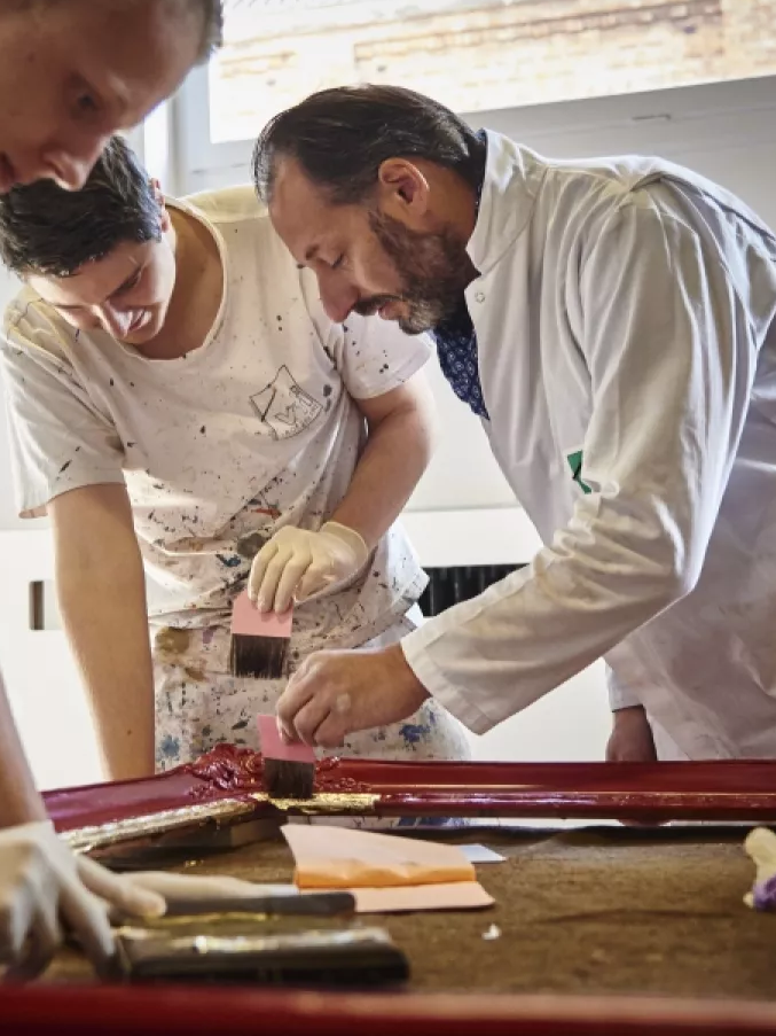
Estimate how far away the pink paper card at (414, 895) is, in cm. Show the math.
Endpoints: (355, 904), (492, 896)
True span: about 9.2 cm
Span in the image = sqrt((492 - 355)^2 + (904 - 896)^2) = 137 px
Focal length: about 1200 px
Distance = focal length * true span / span in the image = 1200 * 9.2 / 137 = 80.6 cm
